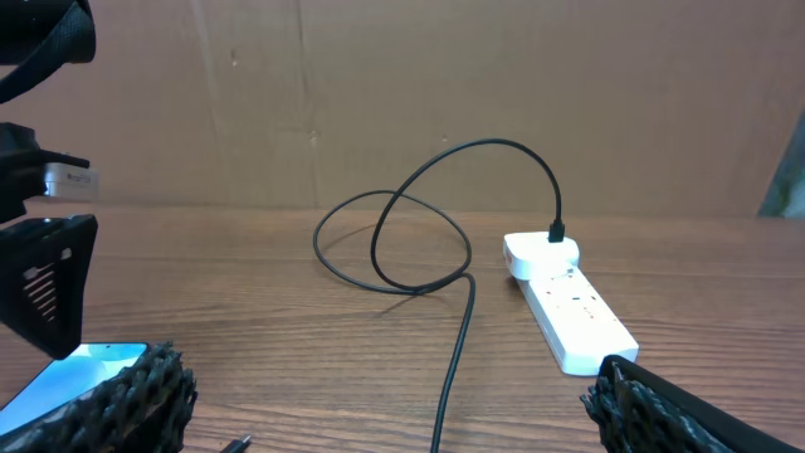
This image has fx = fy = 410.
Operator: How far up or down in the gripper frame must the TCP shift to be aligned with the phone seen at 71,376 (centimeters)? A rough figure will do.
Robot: Down: 17 centimetres
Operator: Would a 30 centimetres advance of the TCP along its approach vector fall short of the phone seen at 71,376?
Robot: No
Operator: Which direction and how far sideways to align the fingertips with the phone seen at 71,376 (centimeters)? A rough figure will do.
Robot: Left: 26 centimetres
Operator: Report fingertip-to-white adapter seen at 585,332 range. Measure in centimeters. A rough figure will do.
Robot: 29 centimetres
